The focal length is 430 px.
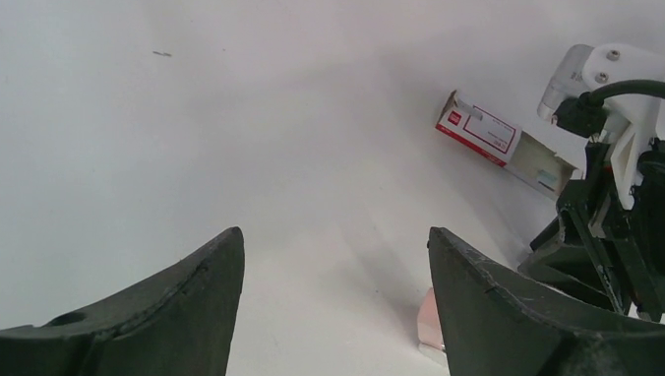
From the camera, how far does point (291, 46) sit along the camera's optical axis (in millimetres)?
352

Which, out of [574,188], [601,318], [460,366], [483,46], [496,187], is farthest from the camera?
[483,46]

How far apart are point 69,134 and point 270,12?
0.598 feet

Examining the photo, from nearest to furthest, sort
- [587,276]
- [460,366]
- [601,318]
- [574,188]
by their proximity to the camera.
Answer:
[601,318]
[460,366]
[574,188]
[587,276]

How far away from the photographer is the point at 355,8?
15.07 inches

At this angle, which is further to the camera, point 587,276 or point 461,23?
point 461,23

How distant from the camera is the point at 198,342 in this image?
0.323ft

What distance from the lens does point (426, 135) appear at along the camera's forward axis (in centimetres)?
35.2

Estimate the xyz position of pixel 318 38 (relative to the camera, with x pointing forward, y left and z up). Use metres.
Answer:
(0.361, 0.012, 0.127)

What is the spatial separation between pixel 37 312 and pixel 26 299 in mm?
10

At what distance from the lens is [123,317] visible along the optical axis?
7.4cm

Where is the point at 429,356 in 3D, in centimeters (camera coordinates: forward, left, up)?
(28.8, -6.7, -11.6)

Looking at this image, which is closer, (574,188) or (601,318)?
(601,318)

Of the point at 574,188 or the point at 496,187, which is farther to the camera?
the point at 496,187

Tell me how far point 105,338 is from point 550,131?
407mm

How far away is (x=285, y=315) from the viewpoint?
10.94 inches

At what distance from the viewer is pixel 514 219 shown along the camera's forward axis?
34.4 cm

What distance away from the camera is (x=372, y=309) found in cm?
29.2

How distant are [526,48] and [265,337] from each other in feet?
1.19

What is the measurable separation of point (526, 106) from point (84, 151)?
1.199 ft

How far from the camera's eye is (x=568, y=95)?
20.0 cm

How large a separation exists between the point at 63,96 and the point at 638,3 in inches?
23.68

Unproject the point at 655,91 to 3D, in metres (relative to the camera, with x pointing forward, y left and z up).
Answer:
(0.181, -0.142, 0.043)
